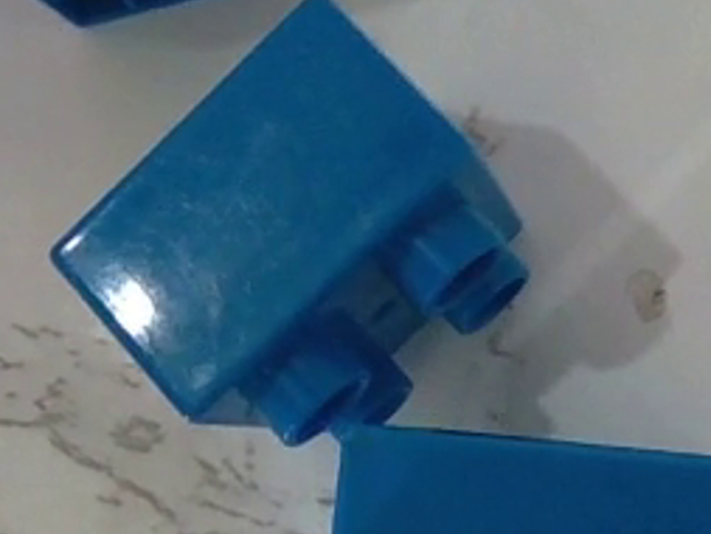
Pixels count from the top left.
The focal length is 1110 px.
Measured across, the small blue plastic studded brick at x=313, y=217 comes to 0.03 m.
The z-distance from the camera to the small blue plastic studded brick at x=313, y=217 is 0.09 m.
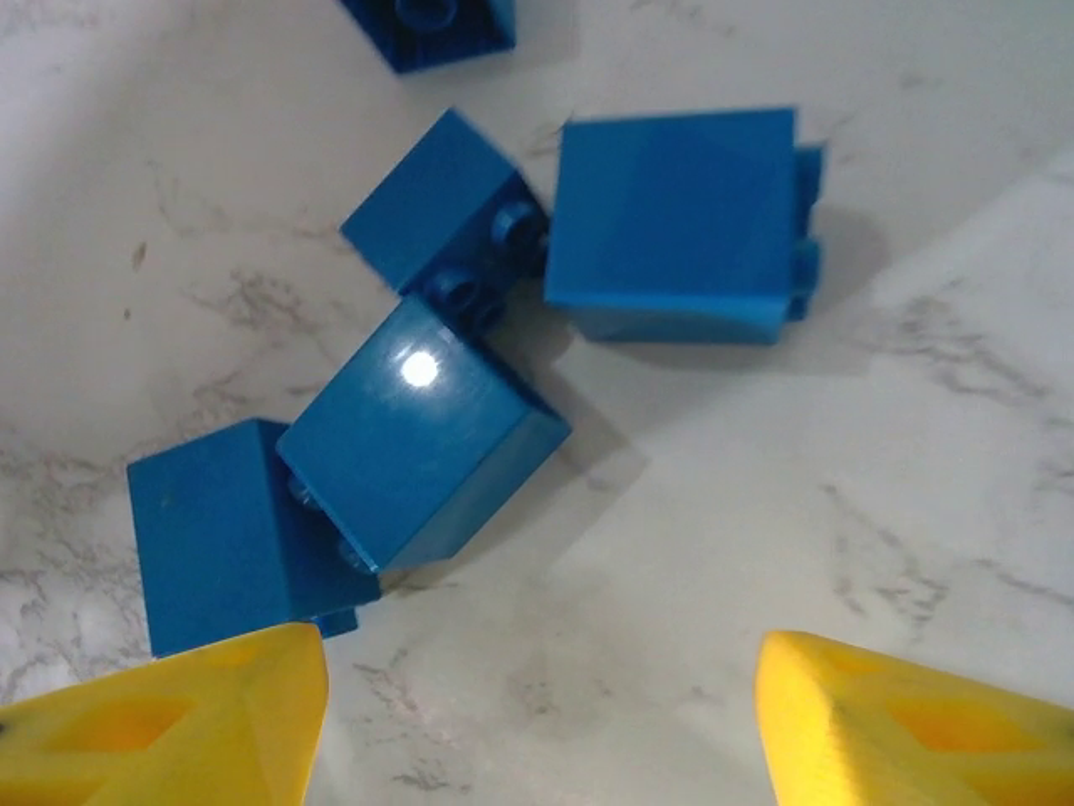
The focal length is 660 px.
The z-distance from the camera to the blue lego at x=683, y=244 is 0.10 m.
